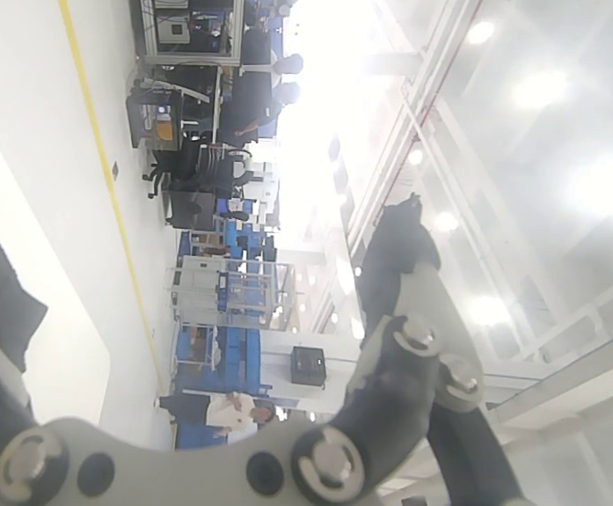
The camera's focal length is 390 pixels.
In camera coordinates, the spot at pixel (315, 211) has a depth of 7.11 m.
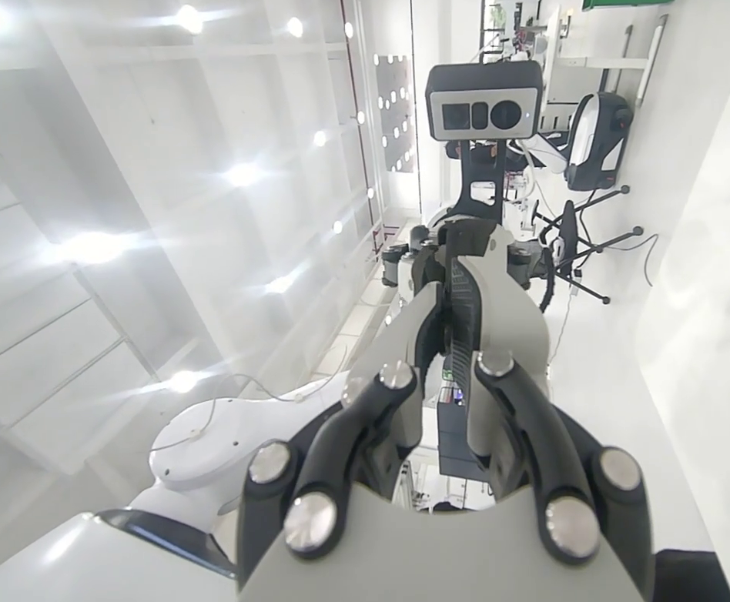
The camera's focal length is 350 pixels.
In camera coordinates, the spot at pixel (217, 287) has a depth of 4.06 m.
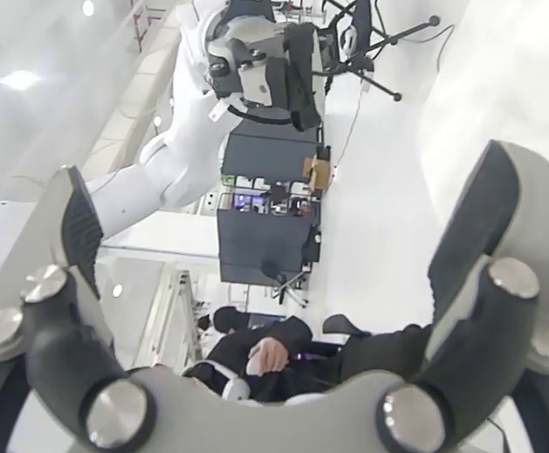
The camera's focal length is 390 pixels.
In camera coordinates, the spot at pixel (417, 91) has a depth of 2.33 m.
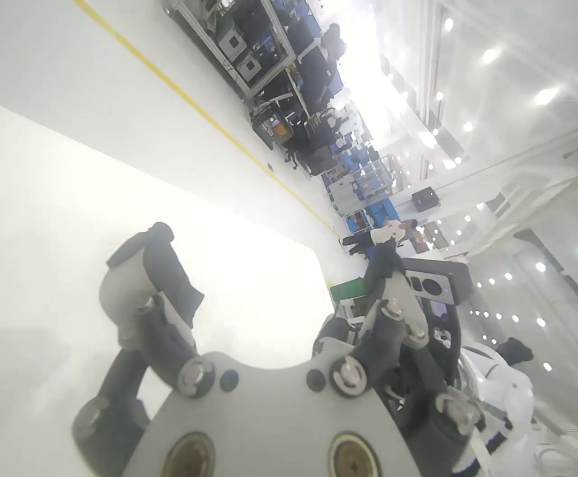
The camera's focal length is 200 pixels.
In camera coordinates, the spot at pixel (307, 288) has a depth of 0.71 m.
